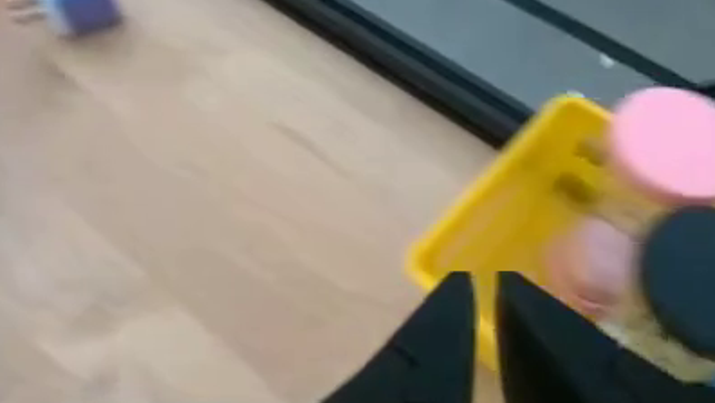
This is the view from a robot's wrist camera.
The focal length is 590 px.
further back: the surface at (372, 264) or the pink roll seen at (677, 145): surface at (372, 264)
farther from camera (the surface at (360, 138) vs the surface at (112, 340)): surface at (360, 138)
measured depth of the surface at (275, 185) (centimetres): 29
Euclidean the pink roll seen at (677, 145)–the surface at (372, 264) (centimetres): 14
direct distance the surface at (275, 185)–the surface at (360, 138) (centimetres): 5
depth order the surface at (65, 40) vs the surface at (262, 214) - farther: surface at (65, 40)
